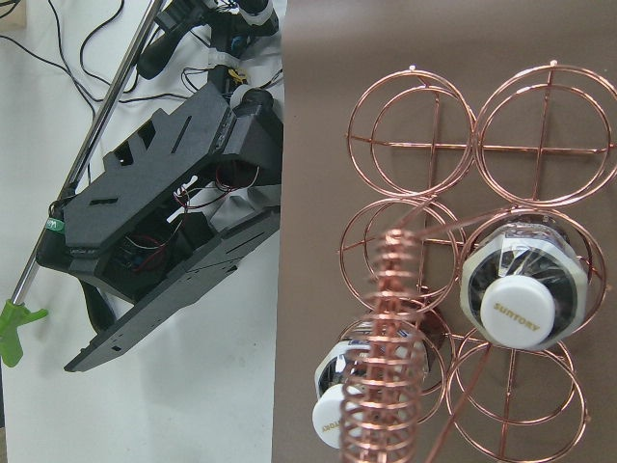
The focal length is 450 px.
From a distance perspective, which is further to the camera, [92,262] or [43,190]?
[43,190]

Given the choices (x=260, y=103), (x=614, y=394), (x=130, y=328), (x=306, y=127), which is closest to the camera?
(x=614, y=394)

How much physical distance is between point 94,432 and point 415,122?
772 millimetres

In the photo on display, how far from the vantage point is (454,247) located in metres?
0.402

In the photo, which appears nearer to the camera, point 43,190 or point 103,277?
point 103,277

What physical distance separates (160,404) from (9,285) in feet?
1.333

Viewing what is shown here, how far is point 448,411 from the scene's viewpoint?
1.415 ft

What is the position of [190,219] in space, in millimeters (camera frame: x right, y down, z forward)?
(-161, -20, 610)

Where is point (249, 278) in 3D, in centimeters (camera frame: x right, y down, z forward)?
(-8.4, 6.2, 63.3)

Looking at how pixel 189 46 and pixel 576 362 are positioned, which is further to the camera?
pixel 189 46

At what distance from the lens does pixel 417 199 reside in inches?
16.37

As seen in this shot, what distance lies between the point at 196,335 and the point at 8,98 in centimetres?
57.3

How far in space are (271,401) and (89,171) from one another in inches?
18.23

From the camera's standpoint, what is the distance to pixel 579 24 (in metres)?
0.358

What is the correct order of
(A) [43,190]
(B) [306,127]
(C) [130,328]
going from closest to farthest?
(B) [306,127]
(C) [130,328]
(A) [43,190]

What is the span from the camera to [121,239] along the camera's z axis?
0.540 m

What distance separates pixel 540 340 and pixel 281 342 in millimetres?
316

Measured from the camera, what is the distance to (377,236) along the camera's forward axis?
1.459 ft

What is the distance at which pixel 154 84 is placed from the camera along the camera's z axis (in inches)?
26.61

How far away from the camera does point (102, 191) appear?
534 mm

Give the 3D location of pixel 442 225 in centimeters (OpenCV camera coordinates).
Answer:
(12.0, -0.8, 40.2)

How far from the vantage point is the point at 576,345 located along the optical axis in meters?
0.381

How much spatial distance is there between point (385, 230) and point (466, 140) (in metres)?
0.111
